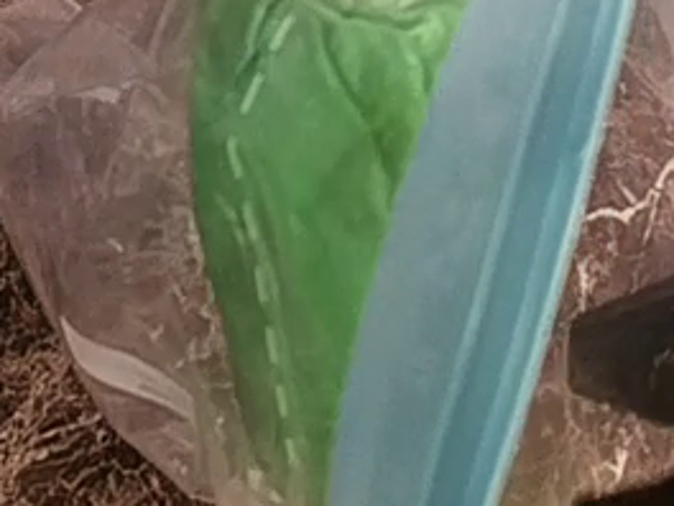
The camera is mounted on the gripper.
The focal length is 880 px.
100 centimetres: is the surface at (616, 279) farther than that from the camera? Nope
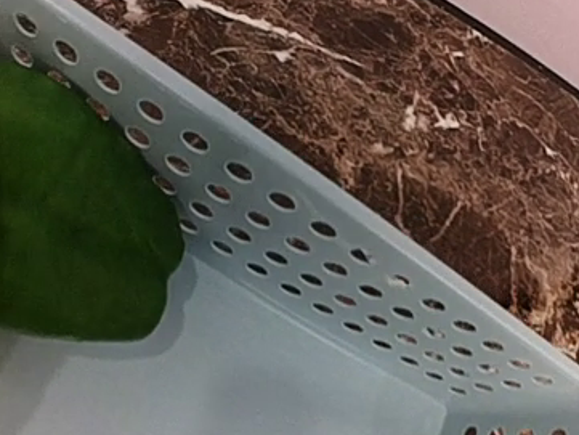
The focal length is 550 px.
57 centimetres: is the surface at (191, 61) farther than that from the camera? Nope
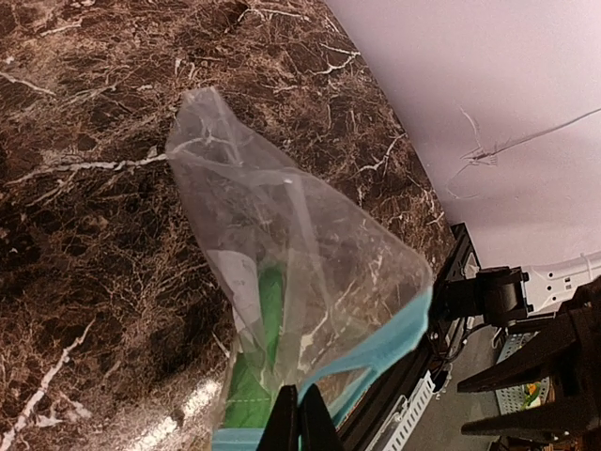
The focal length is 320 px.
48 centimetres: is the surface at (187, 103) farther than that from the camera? Nope
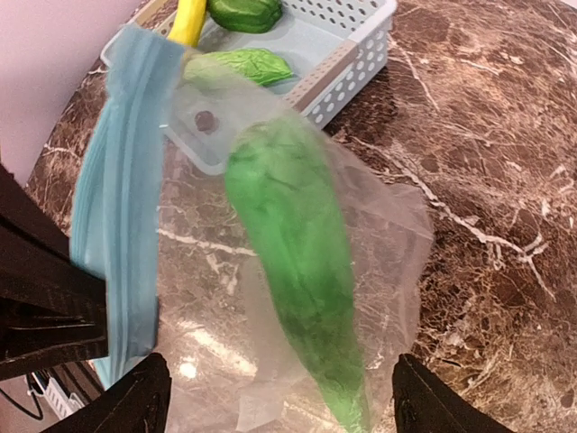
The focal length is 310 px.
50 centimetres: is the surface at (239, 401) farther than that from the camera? Nope
